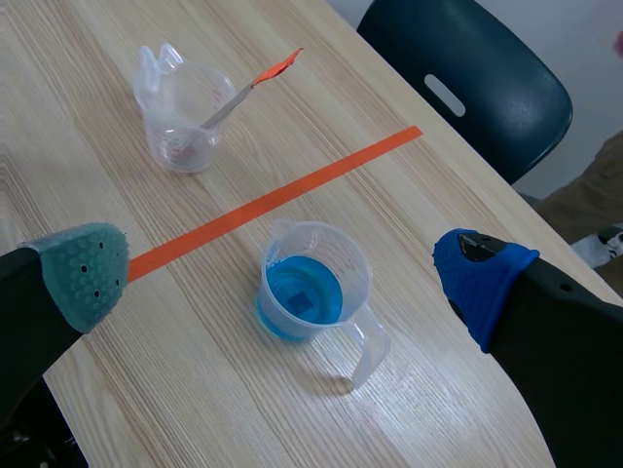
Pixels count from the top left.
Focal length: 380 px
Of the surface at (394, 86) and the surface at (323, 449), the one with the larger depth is the surface at (394, 86).
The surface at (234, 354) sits 34.9 cm from the camera.
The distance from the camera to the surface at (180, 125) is 35.0 cm.
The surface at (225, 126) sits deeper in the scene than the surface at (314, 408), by 10.2 cm.
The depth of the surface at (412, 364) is 39.5 cm.
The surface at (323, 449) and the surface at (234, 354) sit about 11.5 cm from each other.
